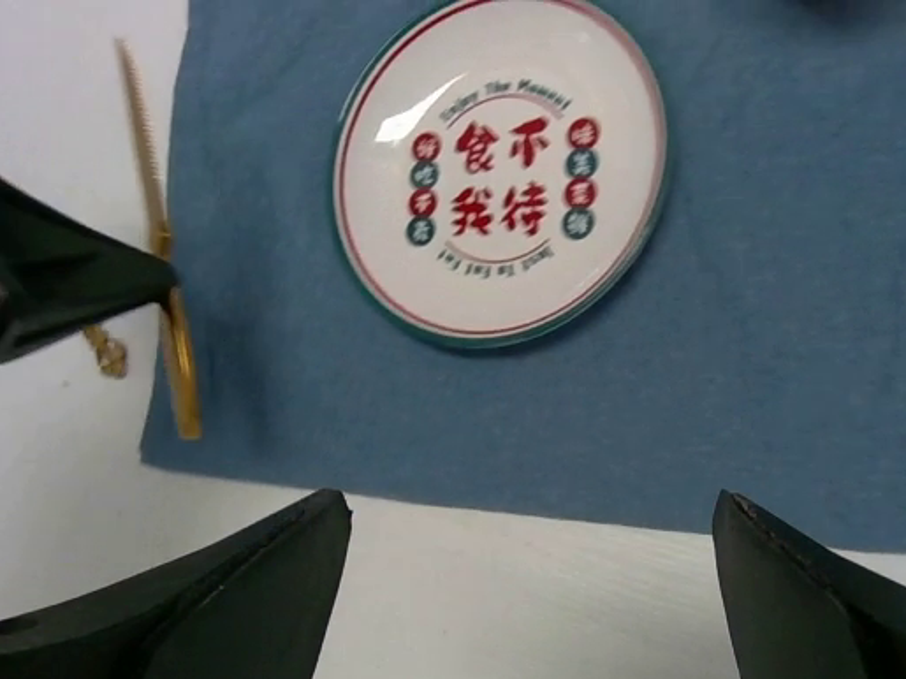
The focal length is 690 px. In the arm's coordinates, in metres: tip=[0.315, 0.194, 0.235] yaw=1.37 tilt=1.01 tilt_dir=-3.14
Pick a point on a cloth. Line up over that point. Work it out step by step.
Cloth: at (766, 359)
Where the gripper would land: (672, 502)
Gap right in the image ≈ 0.047 m
Gap up in the image ≈ 0.071 m
Image right, in the arm's axes = (cos(yaw), sin(yaw)) = (cos(1.37), sin(1.37)) = (0.199, 0.980)
Image up, in the arm's axes = (-sin(yaw), cos(yaw)) = (-0.980, 0.199)
Move = gap right × image right + gap up × image up = 0.047 × (0.199, 0.980) + 0.071 × (-0.980, 0.199) = (-0.060, 0.060) m
Goal = tip + move = (0.315, 0.194) + (-0.060, 0.060) = (0.255, 0.254) m
Length of the move = √((-0.060)² + 0.060²) = 0.085 m
Lined up to begin with (within 0.02 m)? 0.085 ≥ 0.02, so no
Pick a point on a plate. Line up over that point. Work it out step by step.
Plate: at (500, 159)
Where the gripper would land: (672, 502)
Gap right in the image ≈ -0.095 m
Gap up in the image ≈ 0.191 m
Image right, in the arm's axes = (cos(yaw), sin(yaw)) = (cos(1.37), sin(1.37)) = (0.199, 0.980)
Image up, in the arm's axes = (-sin(yaw), cos(yaw)) = (-0.980, 0.199)
Move = gap right × image right + gap up × image up = -0.095 × (0.199, 0.980) + 0.191 × (-0.980, 0.199) = (-0.206, -0.055) m
Goal = tip + move = (0.315, 0.194) + (-0.206, -0.055) = (0.109, 0.139) m
Length of the move = √((-0.206)² + (-0.055)²) = 0.213 m
Lined up to begin with (within 0.02 m)? 0.213 ≥ 0.02, so no
